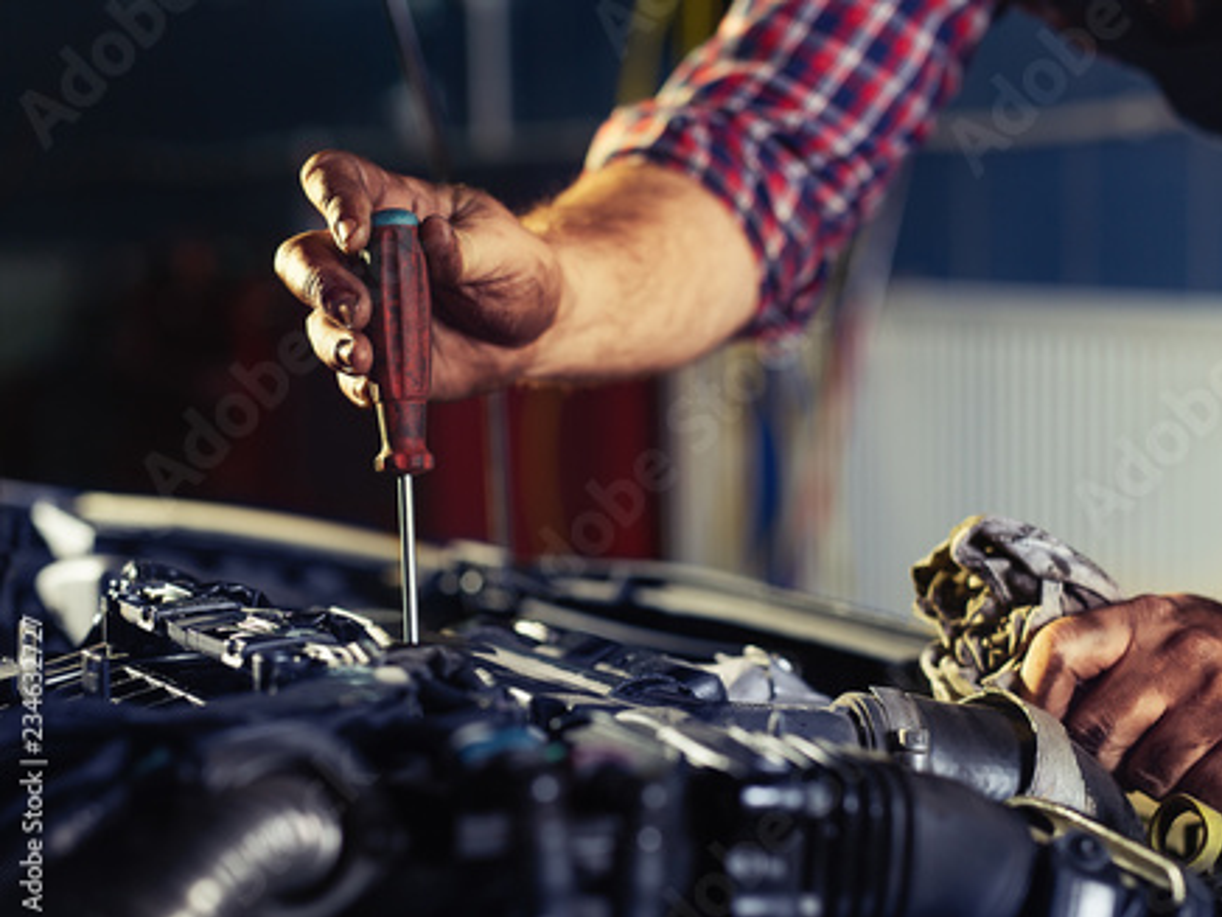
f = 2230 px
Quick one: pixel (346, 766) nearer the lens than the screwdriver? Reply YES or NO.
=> YES
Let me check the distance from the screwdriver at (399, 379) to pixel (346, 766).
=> 13.9 cm
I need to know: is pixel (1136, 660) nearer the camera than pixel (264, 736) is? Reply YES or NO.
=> NO
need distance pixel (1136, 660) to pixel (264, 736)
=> 22.9 cm
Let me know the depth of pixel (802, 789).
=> 43.5 cm
